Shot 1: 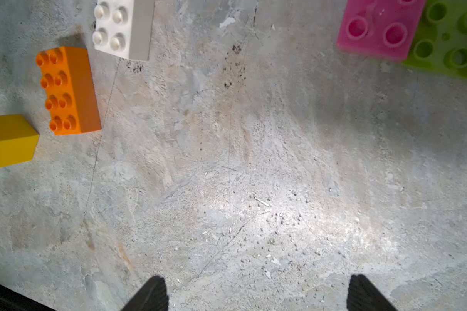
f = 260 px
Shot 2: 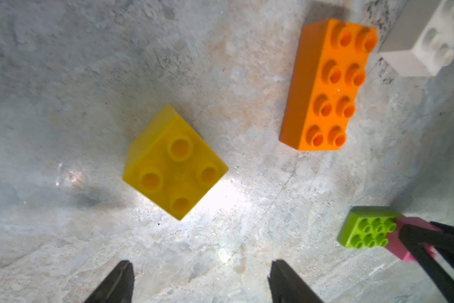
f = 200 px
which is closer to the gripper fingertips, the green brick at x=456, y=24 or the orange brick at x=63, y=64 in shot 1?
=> The green brick
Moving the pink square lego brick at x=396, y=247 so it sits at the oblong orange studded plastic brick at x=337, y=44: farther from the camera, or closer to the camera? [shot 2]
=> Closer
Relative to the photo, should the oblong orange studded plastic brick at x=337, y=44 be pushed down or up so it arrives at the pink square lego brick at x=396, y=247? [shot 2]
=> Down
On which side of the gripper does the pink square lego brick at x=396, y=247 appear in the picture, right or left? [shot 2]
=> Right
